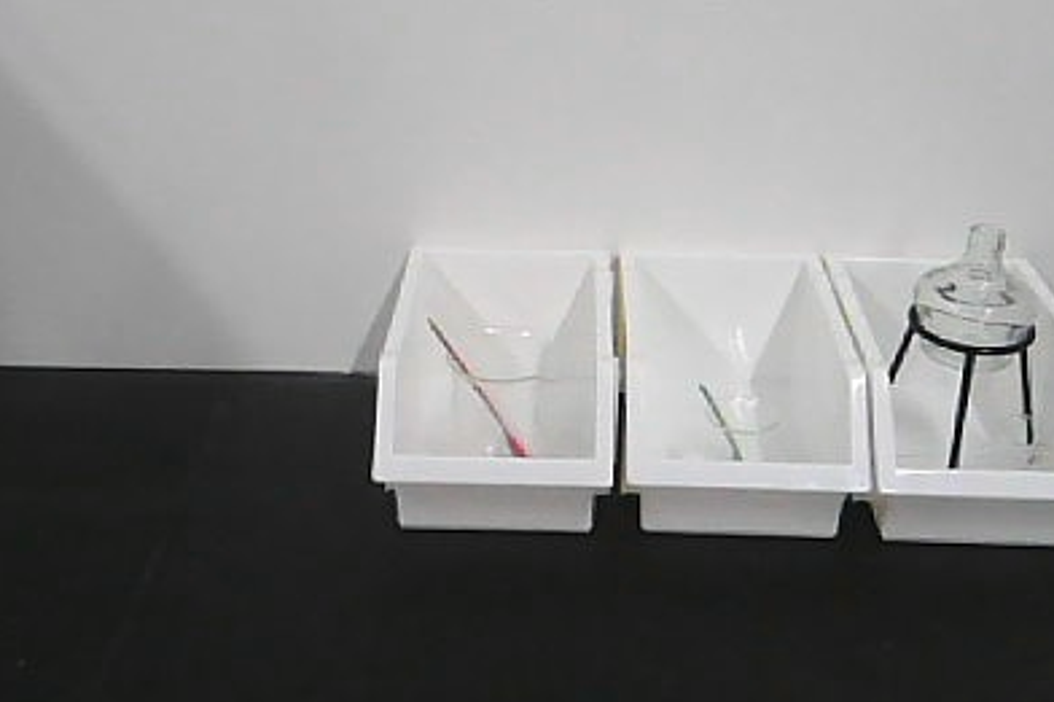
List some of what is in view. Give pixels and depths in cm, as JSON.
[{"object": "glass beaker in left bin", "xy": [498, 367], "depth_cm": 104.6}, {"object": "black wire tripod stand", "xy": [912, 329], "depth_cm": 101.5}, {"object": "round-bottom glass flask", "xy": [971, 307], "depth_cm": 90.2}, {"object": "small beaker in middle bin", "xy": [732, 420], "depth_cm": 98.7}]
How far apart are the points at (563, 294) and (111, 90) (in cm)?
37.3
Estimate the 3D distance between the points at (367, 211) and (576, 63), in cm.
19.8
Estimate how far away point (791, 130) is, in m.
0.979
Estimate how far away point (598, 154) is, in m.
0.996
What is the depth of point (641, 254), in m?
1.019
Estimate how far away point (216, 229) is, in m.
1.030
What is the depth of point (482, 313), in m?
1.038
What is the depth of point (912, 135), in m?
0.981
